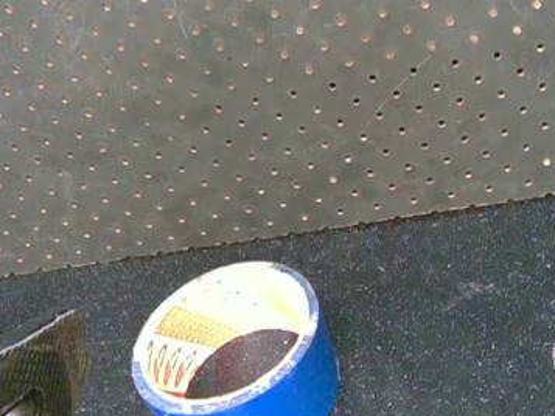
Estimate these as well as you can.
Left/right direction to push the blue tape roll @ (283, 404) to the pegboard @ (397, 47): right.
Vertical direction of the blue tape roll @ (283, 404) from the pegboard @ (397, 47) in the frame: down
